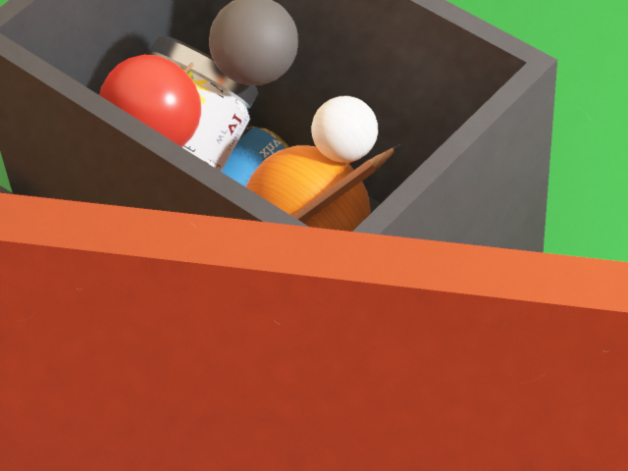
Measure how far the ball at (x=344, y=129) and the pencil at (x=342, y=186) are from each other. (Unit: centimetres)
3.6

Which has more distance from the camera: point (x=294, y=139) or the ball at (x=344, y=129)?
point (x=294, y=139)

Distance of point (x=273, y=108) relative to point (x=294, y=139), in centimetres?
2.8

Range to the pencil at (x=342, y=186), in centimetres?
108.4

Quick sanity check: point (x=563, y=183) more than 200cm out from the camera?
no

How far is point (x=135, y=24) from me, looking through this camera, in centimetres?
120.3

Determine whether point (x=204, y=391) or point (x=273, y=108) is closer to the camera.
point (x=204, y=391)

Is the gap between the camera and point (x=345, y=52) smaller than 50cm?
no

